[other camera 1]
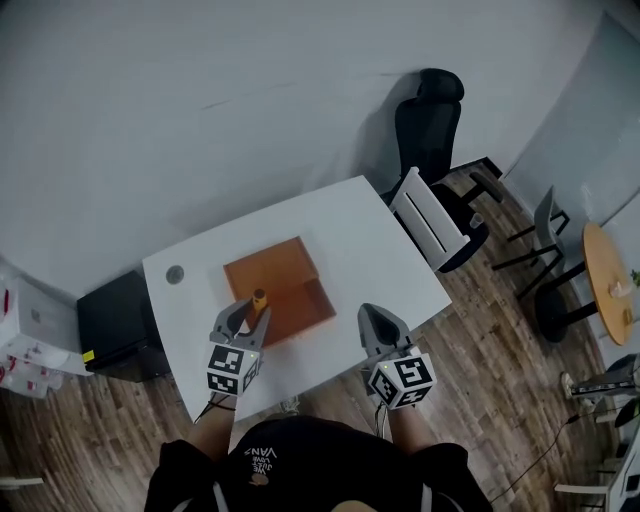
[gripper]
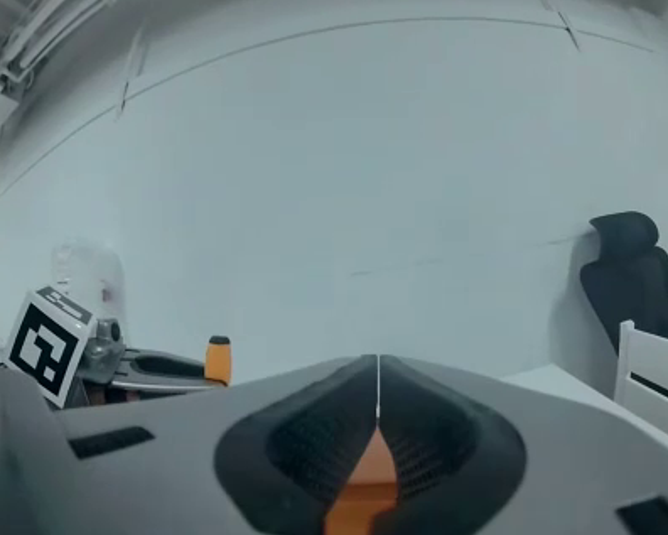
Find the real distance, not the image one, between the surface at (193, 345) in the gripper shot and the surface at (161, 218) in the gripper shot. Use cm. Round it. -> 54
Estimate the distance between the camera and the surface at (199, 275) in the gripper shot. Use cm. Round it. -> 98
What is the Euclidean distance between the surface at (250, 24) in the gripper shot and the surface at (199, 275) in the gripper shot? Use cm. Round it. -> 124
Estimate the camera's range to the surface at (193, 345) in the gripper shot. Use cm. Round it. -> 100
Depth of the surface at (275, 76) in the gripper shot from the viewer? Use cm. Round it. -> 91
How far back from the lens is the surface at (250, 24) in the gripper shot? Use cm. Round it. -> 96
